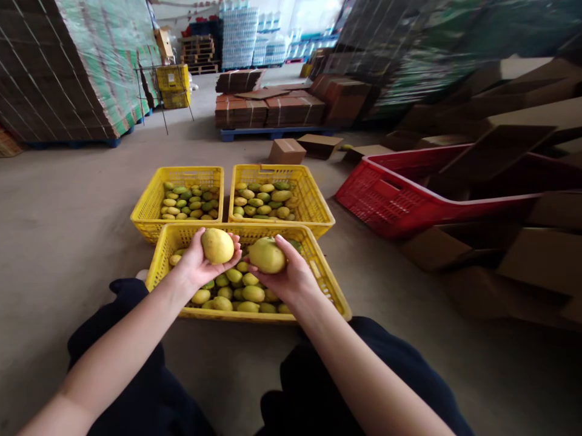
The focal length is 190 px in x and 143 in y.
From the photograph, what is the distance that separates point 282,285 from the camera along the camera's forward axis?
320 millimetres

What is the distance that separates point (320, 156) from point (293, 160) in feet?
1.301

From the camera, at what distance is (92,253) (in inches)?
23.85

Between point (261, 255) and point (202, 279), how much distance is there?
0.335 feet

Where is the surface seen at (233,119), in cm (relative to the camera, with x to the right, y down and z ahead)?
(-42.4, -110.0, 158.2)

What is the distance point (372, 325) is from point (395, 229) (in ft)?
2.548

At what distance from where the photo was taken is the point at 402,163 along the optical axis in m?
1.445

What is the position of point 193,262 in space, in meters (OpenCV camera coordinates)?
(-0.129, 0.089, 0.256)

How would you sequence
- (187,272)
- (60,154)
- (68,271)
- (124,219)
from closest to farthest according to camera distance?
(187,272)
(68,271)
(124,219)
(60,154)

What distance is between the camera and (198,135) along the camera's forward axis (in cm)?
169.6

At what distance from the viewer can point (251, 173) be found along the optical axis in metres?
1.055

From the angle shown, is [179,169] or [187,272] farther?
[179,169]

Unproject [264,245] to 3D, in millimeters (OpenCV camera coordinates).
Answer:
(-38, 57, 317)

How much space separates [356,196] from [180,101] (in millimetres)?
2813

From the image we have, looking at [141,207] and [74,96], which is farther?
[74,96]

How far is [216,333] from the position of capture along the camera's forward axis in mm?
607

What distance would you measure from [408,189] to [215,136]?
1.498 m

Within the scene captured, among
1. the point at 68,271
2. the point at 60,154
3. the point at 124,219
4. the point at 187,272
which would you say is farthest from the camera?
the point at 60,154

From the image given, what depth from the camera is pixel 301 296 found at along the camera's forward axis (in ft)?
0.989

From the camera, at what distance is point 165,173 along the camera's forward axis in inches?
33.64

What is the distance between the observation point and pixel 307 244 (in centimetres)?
73.7

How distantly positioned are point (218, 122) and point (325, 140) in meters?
0.851

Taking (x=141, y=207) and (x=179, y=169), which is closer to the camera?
(x=141, y=207)
